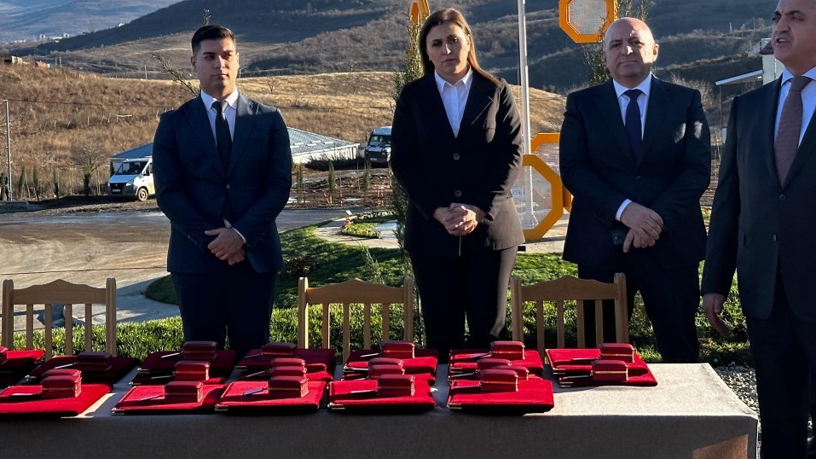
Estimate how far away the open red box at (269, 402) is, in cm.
291.1
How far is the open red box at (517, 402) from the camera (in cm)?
291.6
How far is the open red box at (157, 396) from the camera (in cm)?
299.5
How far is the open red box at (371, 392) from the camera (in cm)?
291.6
